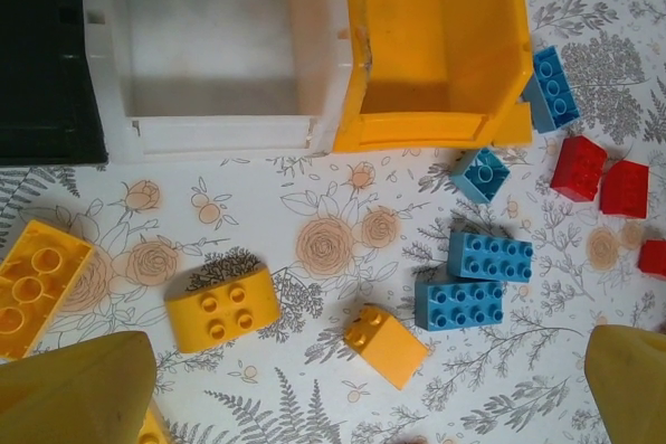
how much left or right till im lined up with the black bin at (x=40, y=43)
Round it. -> left 15 cm
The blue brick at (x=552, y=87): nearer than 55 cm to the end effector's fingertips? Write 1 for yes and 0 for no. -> 1
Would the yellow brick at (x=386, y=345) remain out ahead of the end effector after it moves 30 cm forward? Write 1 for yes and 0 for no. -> 0
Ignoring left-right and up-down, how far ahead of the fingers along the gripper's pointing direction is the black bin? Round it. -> ~14 cm
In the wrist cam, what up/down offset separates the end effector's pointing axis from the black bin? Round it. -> up 4 cm
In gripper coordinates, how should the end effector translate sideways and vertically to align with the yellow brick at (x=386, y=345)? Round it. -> right 1 cm, down 14 cm
